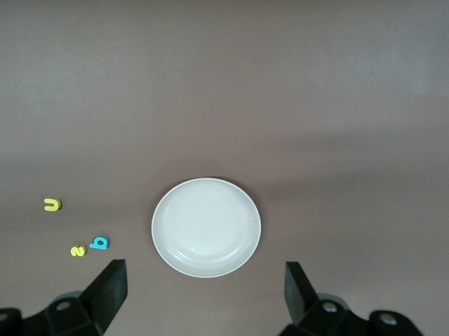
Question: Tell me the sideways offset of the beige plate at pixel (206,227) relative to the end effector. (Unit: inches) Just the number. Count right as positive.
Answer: -0.9

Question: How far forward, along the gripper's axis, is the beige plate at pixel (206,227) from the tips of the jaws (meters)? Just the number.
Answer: 0.343

